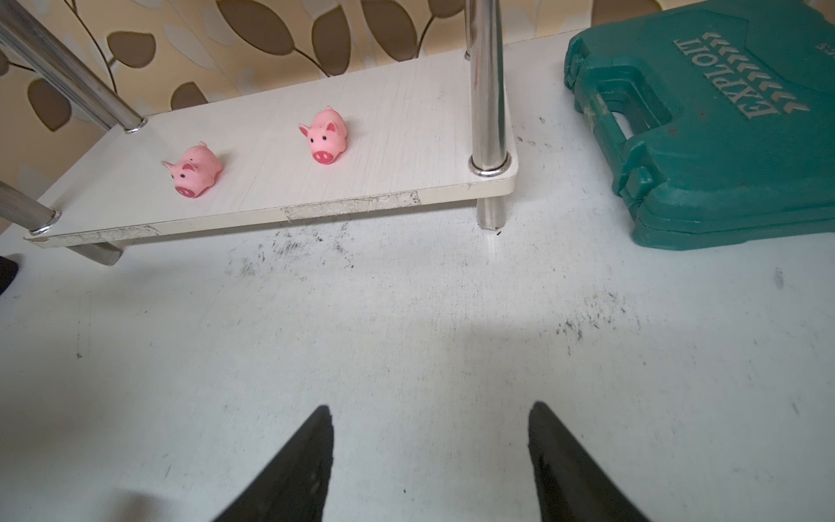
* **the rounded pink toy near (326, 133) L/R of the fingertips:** Left
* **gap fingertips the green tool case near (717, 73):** 322 mm
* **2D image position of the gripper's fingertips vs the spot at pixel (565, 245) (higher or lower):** Lower
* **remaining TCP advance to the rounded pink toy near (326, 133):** 209 mm
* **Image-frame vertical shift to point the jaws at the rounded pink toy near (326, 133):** Up
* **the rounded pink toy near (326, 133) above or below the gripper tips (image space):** Above
